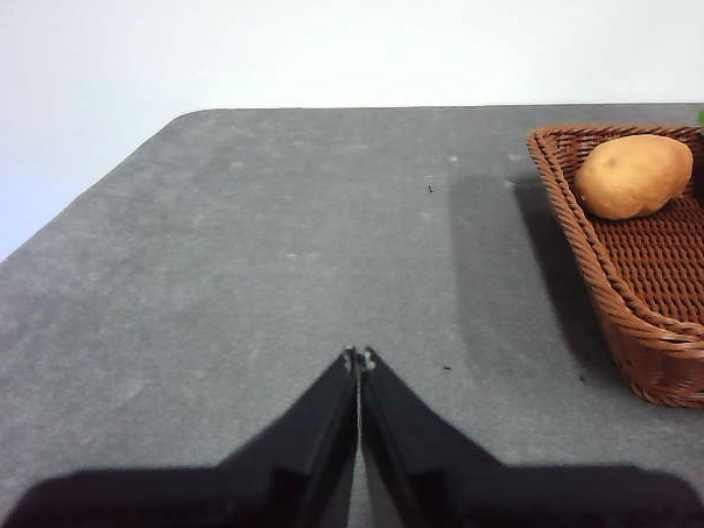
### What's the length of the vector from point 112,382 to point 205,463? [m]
0.085 meters

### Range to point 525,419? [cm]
26.6 centimeters

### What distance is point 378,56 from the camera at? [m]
0.692 meters

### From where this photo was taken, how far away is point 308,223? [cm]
44.8 centimeters

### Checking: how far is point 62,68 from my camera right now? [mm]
741 millimeters

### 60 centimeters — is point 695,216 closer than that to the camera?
yes

